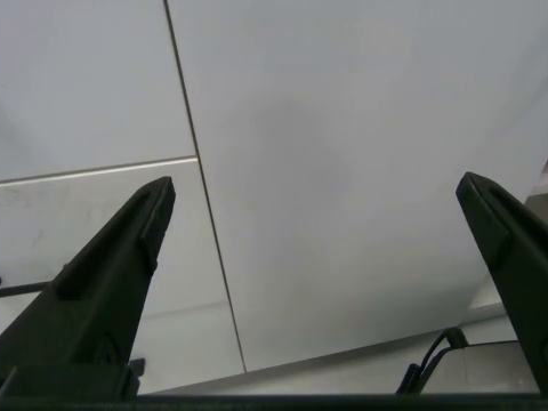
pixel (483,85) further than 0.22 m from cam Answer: yep
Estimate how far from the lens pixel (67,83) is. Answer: 0.263 m
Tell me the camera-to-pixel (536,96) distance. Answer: 0.330 m
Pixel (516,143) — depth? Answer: 0.364 m
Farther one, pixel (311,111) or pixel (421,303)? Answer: pixel (421,303)
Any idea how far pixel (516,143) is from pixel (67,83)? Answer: 0.396 m
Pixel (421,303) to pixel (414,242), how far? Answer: 0.149 m
